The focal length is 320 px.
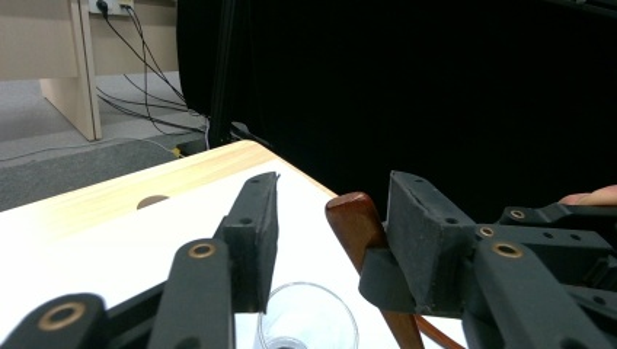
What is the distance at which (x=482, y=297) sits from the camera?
0.068m

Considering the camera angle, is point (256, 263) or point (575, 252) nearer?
point (256, 263)

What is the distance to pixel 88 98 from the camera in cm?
143.5

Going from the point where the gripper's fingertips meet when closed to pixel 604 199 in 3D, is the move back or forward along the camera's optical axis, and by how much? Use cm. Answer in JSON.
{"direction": "forward", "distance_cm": 2.9}

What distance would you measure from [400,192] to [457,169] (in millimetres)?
1112

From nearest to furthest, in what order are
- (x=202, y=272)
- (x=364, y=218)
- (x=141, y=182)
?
(x=202, y=272), (x=364, y=218), (x=141, y=182)

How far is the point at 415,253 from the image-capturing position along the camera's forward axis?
0.086 metres

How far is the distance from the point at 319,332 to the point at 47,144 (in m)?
1.720

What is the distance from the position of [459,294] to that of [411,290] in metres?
0.029

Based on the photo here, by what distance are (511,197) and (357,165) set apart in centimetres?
55.2

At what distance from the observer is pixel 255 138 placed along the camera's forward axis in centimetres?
164.3

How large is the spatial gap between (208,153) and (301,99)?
844 mm

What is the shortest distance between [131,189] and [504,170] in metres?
1.058

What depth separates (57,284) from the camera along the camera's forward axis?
0.285 metres

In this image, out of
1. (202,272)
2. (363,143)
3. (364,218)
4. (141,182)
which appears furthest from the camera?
(363,143)

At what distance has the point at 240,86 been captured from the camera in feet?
4.890

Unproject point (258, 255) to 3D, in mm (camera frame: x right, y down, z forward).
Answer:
(-12, 19, 75)

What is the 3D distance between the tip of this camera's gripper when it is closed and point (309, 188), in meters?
0.399

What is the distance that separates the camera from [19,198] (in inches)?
45.69

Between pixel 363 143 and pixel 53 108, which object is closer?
pixel 363 143

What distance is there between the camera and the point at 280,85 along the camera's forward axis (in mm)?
1370

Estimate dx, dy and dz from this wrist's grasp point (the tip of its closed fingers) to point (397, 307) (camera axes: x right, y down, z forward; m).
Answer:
(0.023, 0.041, 0.000)

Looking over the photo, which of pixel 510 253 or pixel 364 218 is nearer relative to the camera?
pixel 510 253

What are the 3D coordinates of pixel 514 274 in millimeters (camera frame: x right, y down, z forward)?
(40, 19, 61)

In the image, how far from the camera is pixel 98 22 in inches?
50.90

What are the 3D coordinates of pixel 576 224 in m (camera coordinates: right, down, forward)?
(0.113, 0.021, 0.131)

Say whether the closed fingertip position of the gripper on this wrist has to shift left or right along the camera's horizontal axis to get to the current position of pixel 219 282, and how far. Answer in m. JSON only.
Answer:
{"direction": "left", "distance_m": 0.026}
